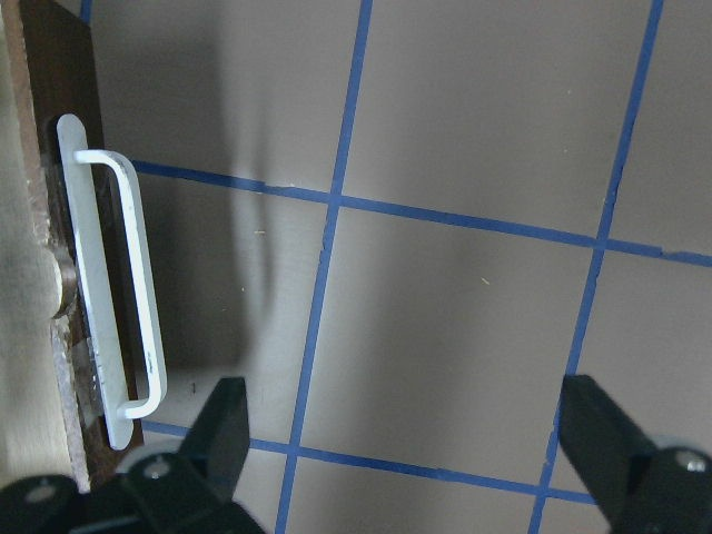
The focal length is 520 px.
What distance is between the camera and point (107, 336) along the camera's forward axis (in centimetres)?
31.6

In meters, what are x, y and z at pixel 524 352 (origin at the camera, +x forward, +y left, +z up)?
(0.469, -0.144, -0.078)

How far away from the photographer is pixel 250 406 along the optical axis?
1.585 feet

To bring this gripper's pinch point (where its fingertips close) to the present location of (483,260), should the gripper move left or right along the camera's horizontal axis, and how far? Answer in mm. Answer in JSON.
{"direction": "right", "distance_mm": 93}

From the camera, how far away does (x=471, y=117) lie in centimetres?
44.4

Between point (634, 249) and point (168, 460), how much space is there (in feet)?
1.466

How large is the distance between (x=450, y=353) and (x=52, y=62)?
0.368 meters

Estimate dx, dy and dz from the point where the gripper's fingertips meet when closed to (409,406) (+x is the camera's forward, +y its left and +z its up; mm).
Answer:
(320, -30, -91)

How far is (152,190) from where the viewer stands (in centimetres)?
46.0

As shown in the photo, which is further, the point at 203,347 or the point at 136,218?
the point at 203,347

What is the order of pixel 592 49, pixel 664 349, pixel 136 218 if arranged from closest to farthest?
pixel 136 218, pixel 592 49, pixel 664 349

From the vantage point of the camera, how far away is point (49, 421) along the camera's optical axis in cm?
33.4

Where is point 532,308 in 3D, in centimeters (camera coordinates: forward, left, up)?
(46.4, -14.9, -3.9)

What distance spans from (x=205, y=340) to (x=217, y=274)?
0.063m

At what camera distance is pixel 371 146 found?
0.450 metres

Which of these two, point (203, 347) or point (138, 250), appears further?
point (203, 347)

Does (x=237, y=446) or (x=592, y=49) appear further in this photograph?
(x=592, y=49)

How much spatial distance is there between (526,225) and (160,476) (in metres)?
0.406

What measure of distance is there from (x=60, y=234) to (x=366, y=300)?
25.1 centimetres

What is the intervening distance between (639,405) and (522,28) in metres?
0.348

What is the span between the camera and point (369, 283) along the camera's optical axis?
0.465 metres

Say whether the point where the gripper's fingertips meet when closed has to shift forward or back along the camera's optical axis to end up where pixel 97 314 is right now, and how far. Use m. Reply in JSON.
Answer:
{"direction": "forward", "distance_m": 0.149}

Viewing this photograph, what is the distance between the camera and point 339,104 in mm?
446

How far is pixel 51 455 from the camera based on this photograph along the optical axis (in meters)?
0.339

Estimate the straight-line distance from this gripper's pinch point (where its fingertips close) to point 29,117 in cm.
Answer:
25.6

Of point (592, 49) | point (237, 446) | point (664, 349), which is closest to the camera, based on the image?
point (237, 446)

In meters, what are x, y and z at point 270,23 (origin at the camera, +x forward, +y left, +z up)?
(0.439, 0.079, 0.204)
